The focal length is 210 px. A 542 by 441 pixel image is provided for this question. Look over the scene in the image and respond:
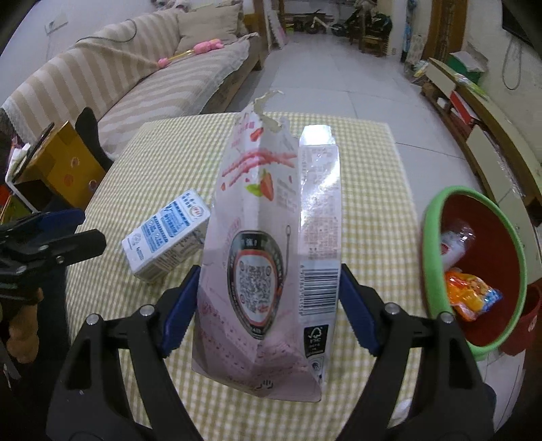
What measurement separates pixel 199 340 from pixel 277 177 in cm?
9.0

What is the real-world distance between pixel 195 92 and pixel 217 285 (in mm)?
752

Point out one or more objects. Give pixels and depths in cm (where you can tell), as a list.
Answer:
- cloth [369,204]: 24.0 cm
- pink carton [268,251]: 7.9 cm
- orange wrapper [473,293]
- milk carton [166,237]: 18.9 cm

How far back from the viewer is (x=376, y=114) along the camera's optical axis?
1097mm

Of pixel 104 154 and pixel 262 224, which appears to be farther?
pixel 104 154

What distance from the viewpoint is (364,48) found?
6.480ft

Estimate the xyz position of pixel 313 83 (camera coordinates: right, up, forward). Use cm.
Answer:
(33.2, 99.2, 136.3)

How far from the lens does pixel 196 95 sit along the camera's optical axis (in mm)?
628

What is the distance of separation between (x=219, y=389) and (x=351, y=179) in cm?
29.1

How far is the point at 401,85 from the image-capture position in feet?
4.585

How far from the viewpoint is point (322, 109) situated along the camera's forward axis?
44.76 inches

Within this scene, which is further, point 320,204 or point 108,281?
point 108,281

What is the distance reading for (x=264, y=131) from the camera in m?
0.088

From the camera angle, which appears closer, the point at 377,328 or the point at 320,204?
the point at 377,328

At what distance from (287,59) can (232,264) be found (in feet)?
7.713

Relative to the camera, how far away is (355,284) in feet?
0.293

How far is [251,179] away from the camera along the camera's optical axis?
0.267ft

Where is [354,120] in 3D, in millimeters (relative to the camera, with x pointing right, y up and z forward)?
(157, 172, 338)
